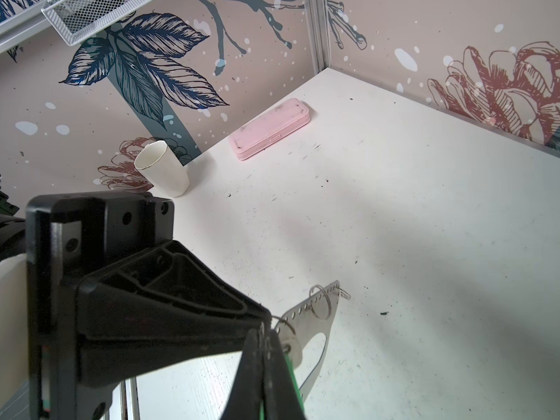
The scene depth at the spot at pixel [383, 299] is 13.2 inches.
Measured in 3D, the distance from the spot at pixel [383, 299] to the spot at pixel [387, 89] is 20.0 inches.
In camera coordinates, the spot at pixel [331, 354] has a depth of 12.4 inches.
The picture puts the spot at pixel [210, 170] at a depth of 23.3 inches.
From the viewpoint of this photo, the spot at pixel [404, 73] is 22.0 inches away.
